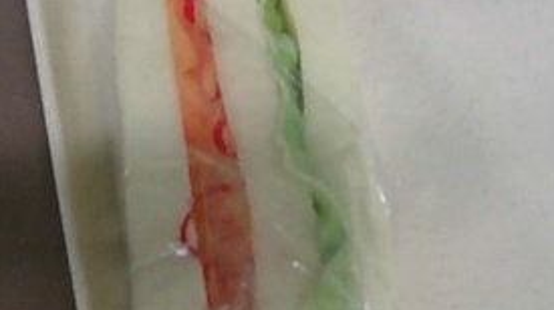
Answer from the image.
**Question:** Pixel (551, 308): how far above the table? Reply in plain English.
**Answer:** It's 0.0 cm up.

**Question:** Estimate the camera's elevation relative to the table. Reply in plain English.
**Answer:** The camera is at 20.4 cm.

